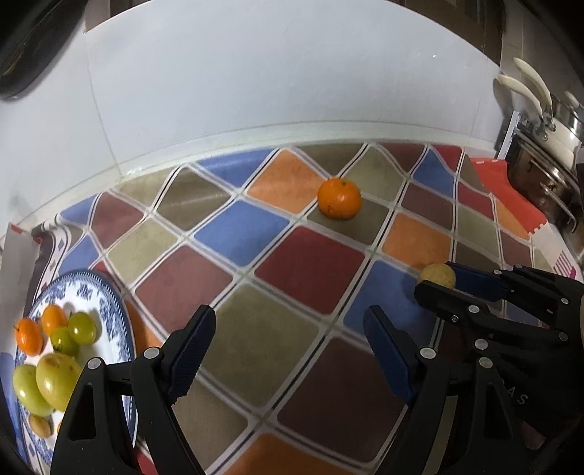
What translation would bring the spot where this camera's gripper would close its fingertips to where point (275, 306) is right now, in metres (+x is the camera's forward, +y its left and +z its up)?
(0.024, 0.010, -0.006)

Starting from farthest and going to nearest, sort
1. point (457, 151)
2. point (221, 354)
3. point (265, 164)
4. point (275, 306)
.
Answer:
point (457, 151) > point (265, 164) > point (275, 306) > point (221, 354)

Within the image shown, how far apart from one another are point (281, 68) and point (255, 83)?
3.3 cm

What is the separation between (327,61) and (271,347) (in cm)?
28.0

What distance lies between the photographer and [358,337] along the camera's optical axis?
0.138 metres

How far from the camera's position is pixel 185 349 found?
76mm

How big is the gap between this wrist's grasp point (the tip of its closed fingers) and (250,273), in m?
0.054

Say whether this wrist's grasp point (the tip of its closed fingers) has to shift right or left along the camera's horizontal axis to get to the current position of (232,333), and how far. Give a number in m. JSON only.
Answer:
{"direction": "left", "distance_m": 0.038}

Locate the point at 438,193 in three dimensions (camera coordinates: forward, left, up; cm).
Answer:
(24.8, -20.0, 7.4)

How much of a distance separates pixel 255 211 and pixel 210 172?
0.066 meters

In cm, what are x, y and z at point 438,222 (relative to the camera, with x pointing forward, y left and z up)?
(21.0, -16.6, 2.9)

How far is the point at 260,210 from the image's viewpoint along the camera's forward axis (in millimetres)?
223

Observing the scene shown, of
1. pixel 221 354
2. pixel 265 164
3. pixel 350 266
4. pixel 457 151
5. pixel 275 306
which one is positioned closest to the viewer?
pixel 221 354

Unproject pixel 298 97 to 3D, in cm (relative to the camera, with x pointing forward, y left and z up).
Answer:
(21.1, -0.9, 17.0)

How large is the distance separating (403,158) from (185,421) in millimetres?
354

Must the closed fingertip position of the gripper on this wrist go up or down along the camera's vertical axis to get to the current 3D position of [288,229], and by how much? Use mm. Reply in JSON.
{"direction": "up", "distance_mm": 52}

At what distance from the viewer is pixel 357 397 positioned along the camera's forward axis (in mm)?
111

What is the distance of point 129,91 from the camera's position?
0.476 ft

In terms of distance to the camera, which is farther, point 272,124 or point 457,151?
point 457,151

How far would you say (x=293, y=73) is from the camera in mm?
188

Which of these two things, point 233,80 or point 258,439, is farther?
point 233,80

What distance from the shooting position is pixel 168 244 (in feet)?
0.635

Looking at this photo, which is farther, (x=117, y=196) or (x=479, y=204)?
(x=479, y=204)

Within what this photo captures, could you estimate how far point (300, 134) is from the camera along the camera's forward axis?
23.8 centimetres

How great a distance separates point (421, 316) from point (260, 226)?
0.159 meters

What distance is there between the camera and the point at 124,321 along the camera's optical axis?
12.6cm

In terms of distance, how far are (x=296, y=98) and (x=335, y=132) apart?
65mm
